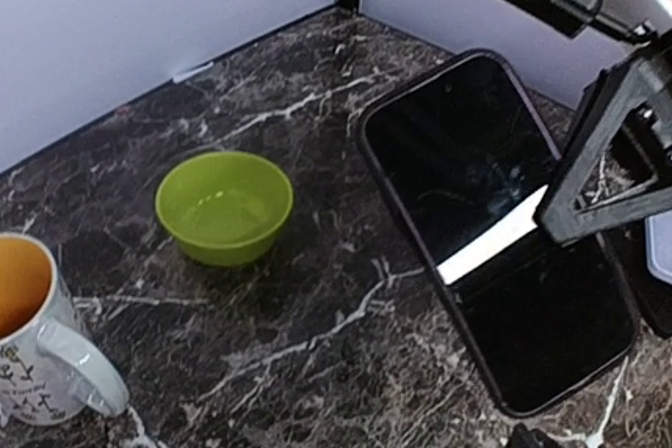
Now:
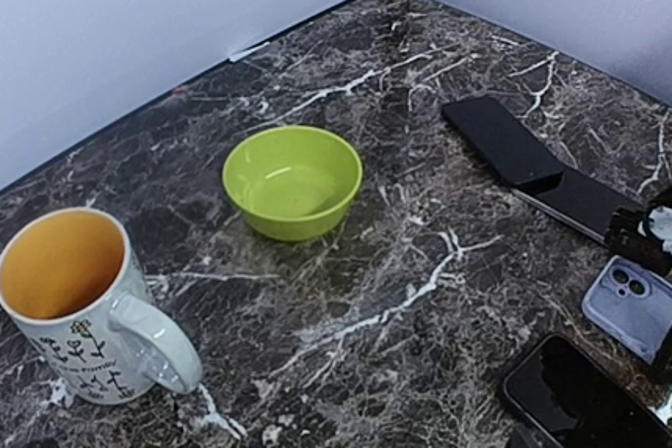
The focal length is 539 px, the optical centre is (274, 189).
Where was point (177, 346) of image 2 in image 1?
[101, 372]
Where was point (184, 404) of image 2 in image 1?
[114, 427]
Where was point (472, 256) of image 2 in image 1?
[402, 283]
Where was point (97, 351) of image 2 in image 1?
[26, 375]
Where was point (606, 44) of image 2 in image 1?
[552, 69]
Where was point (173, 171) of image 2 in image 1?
[110, 193]
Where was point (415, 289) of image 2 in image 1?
[344, 315]
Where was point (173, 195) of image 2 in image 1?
[109, 217]
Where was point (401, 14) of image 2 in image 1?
[346, 37]
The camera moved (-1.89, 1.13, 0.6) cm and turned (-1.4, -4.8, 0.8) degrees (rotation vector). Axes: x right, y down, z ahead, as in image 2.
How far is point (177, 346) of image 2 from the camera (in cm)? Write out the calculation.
In image 1: (101, 372)
Lens distortion: too large to triangulate
Estimated depth ≈ 28.5 cm
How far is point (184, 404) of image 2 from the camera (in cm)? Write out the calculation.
In image 1: (114, 427)
Lens distortion: too large to triangulate
Estimated depth ≈ 35.1 cm
